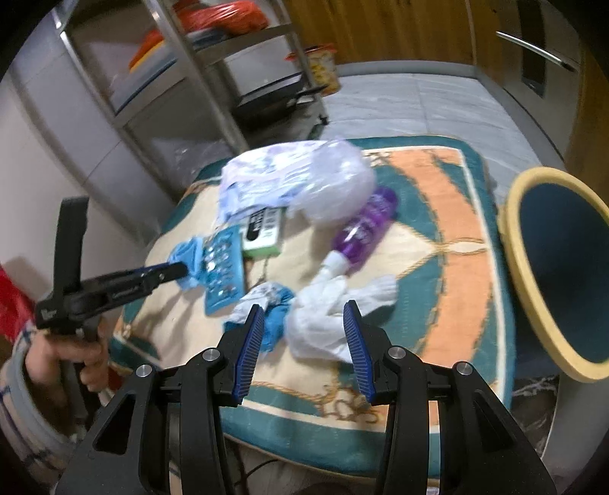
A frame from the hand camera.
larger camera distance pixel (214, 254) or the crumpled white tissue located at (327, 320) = Pixel (214, 254)
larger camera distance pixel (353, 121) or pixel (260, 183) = Pixel (353, 121)
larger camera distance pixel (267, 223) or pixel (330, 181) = Pixel (267, 223)
